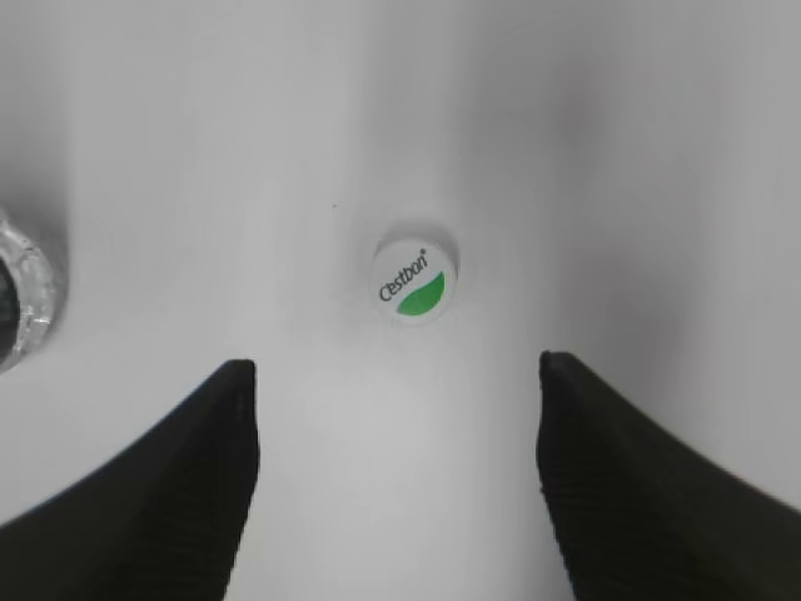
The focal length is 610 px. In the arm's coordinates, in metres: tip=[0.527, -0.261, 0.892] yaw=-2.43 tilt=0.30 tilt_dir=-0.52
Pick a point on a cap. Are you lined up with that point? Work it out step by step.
Cap: pixel (417, 281)
Spot straight below the gripper: (419, 316)
Error right in the image ≈ 0.000 m
Error up in the image ≈ 0.012 m
Image right, in the arm's axes = (cos(yaw), sin(yaw)) = (cos(-2.43), sin(-2.43)) = (-0.757, -0.653)
Image up, in the arm's axes = (-sin(yaw), cos(yaw)) = (0.653, -0.757)
Move = error right × image right + error up × image up = 0.000 × (-0.757, -0.653) + 0.012 × (0.653, -0.757) = (0.008, -0.009) m
Goal = tip + move = (0.527, -0.261) + (0.008, -0.009) = (0.535, -0.270) m
Distance to move = √(0.008² + (-0.009)²) = 0.012 m
Lined up (within 0.02 m)? 0.012 < 0.02, so yes
